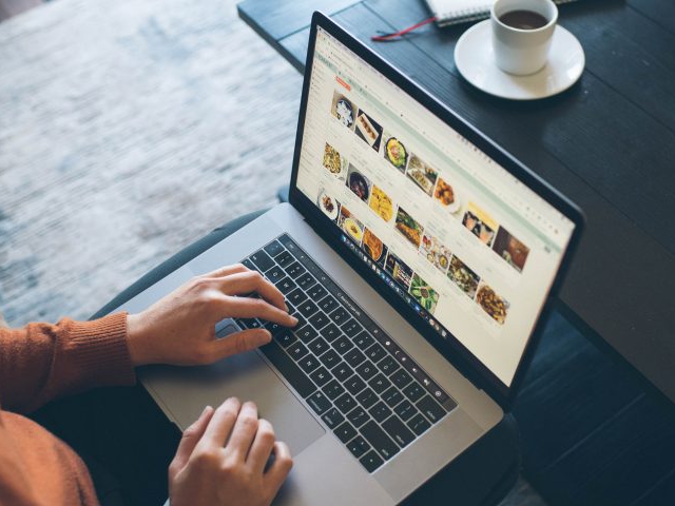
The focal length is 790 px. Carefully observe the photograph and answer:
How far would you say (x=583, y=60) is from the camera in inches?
46.1

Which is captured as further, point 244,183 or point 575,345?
point 244,183

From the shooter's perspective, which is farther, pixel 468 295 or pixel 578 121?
pixel 578 121

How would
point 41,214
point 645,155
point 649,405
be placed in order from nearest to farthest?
point 645,155 → point 649,405 → point 41,214

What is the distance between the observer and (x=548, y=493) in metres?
1.44

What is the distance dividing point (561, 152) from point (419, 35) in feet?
1.05

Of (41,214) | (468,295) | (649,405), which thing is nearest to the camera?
(468,295)

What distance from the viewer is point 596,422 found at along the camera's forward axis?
58.4 inches

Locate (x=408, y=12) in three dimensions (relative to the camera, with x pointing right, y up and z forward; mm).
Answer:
(116, 395, 1296)

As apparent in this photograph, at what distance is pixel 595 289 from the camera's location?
970mm

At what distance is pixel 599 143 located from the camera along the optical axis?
1098 mm

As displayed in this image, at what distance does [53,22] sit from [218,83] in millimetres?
597

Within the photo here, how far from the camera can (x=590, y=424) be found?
4.86 feet

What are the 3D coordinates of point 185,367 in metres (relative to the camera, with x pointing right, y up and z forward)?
(-0.20, -0.15, 1.01)

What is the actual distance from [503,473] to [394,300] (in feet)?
0.83

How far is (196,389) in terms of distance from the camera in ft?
3.26

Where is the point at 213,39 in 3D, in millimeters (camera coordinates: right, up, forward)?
(-361, 622, 2290)

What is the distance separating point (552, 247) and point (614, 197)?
32 cm

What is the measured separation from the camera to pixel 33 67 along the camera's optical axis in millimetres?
2258

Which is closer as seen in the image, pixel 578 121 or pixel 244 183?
pixel 578 121

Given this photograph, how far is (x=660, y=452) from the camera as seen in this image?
4.73 feet

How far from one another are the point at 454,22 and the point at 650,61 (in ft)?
0.98

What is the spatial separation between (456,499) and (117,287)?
1.13m
